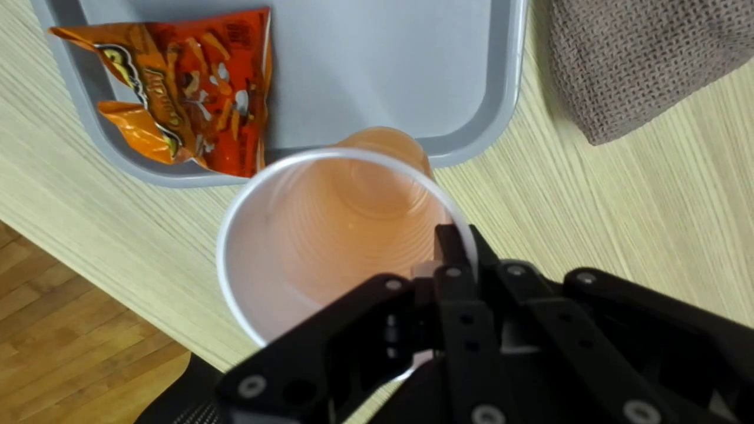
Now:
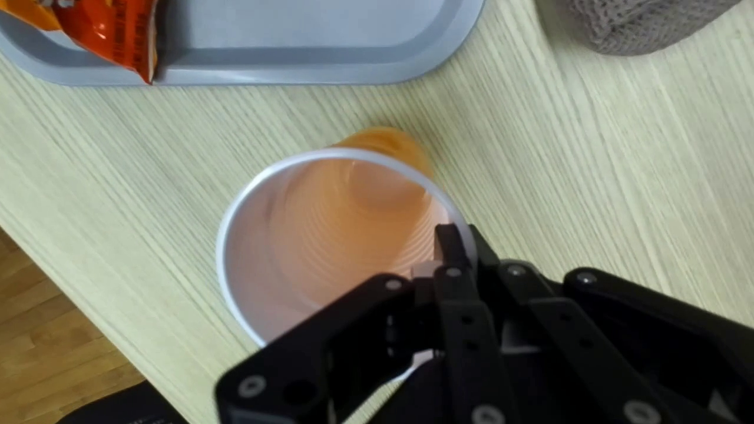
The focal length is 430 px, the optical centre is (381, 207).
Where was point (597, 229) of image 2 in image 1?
[583, 239]
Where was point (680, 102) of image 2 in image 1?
[638, 154]
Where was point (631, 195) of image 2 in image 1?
[605, 215]
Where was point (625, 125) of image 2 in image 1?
[603, 172]
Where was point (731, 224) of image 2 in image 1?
[668, 226]
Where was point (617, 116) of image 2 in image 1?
[598, 167]
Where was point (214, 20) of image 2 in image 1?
[301, 126]
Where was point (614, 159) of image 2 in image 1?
[595, 194]
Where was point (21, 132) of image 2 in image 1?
[126, 220]
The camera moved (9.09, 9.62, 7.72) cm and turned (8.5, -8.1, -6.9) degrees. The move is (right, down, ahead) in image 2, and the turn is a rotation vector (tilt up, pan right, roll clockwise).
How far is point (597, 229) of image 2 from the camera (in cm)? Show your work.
Match in image 1: (583, 239)
Lens distortion: small
Corrected for the turn = (583, 239) rotated by (-8.5, 8.1, 6.9) degrees = (660, 341)
Disparity in y = 341 − 229 = 112 px
Pixels from centre = 341 − 207 = 134 px
Depth = (focal length × move down − pixels from centre × move ahead) / disparity = (430 × 9.62 − 134 × 7.72) / 112 = (4136.6 − 1034.48) / 112 = 3102.12 / 112 = 27.7 cm
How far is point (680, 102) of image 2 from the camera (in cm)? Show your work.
Match in image 1: (638, 154)
Lens distortion: small
Corrected for the turn = (638, 154) rotated by (-8.5, 8.1, 6.9) degrees = (729, 254)
Disparity in y = 254 − 102 = 152 px
Pixels from centre = 254 − 207 = 47 px
Depth = (focal length × move down − pixels from centre × move ahead) / disparity = (430 × 9.62 − 47 × 7.72) / 152 = (4136.6 − 362.84) / 152 = 3773.76 / 152 = 24.8 cm
